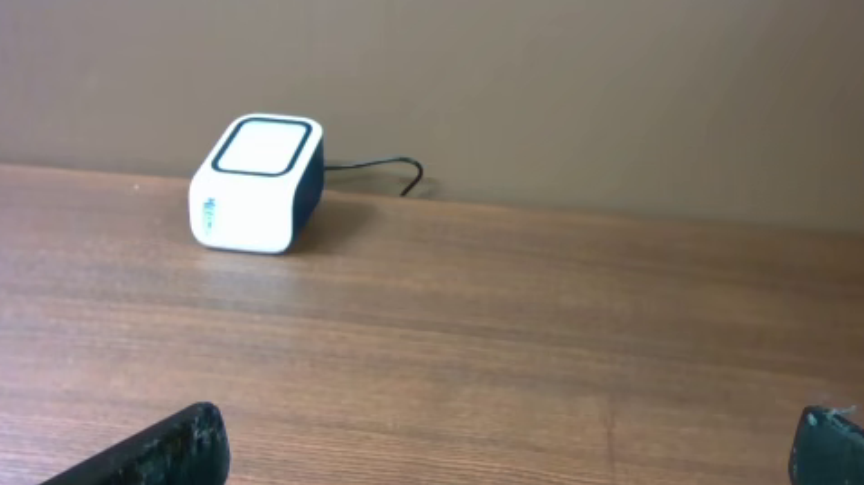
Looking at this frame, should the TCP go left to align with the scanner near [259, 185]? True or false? true
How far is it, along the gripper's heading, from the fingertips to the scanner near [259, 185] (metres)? 0.381 metres
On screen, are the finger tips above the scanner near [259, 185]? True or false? false
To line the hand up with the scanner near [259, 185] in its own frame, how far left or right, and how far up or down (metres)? left: 0.212 metres; down: 0.108 metres
